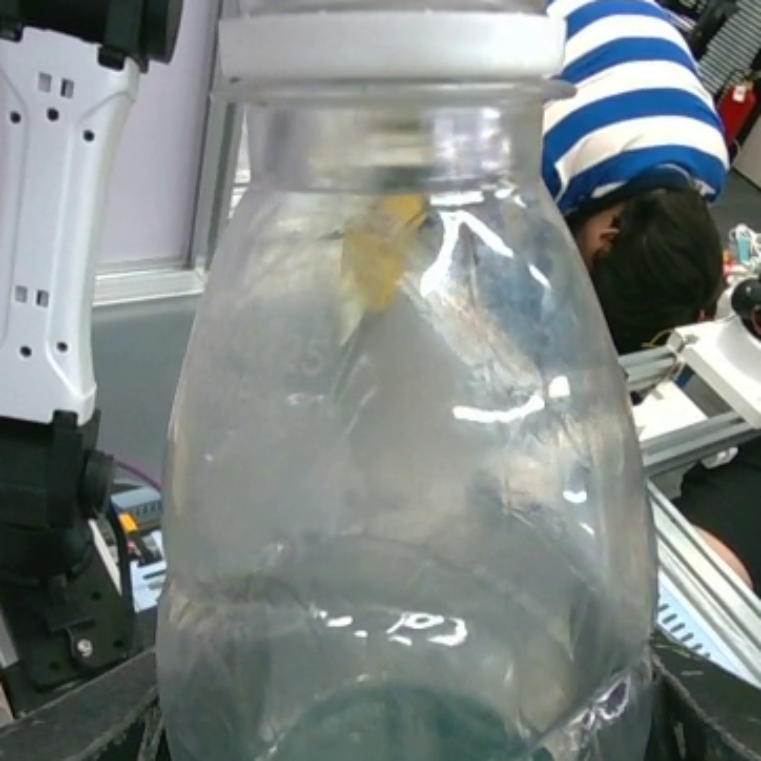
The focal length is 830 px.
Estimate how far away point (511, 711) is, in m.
0.08
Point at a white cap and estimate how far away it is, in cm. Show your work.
Pixel: (299, 45)
Edge pixels: (221, 46), (564, 46)
Size in the image = 564 − 221 = 343 px
Real size ≈ 3.1 cm
Distance from the camera = focal length × real size ÷ size in the image = 830 × 3.1 ÷ 343 = 7.5 cm
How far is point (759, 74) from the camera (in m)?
3.84
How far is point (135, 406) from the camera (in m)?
0.69
